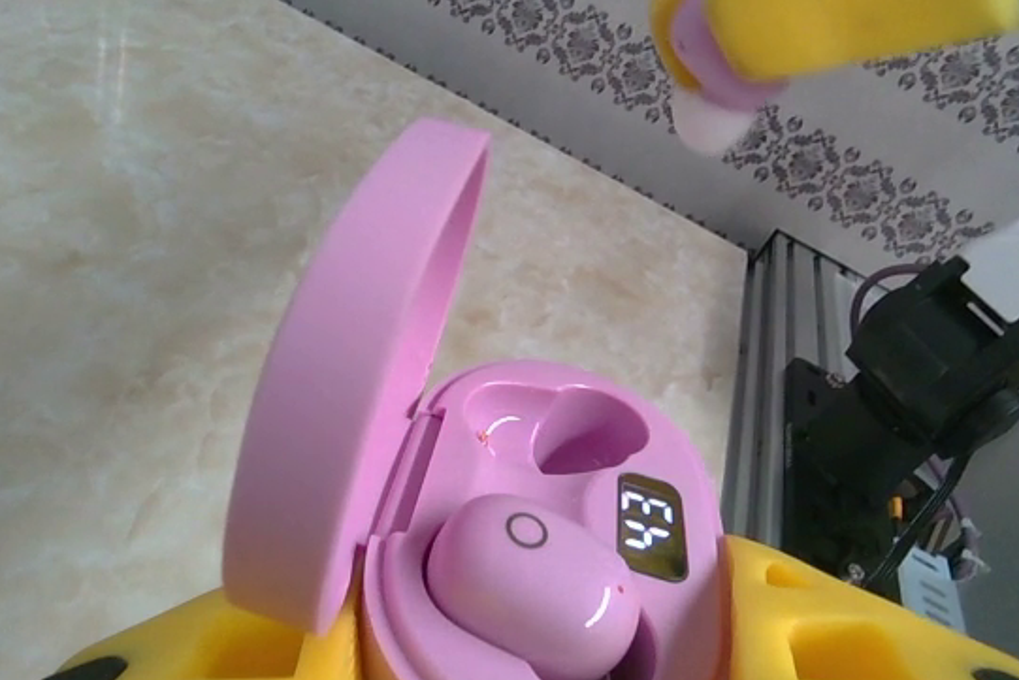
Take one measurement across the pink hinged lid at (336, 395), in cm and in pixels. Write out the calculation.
Physical size ≈ 5.0 cm
Opposite edges: (257, 610), (438, 121)
Size in pixels = √((438 − 257)² + (610 − 121)²) = 521 px
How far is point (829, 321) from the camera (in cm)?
64.1
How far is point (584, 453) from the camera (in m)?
0.106
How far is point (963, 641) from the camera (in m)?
0.066
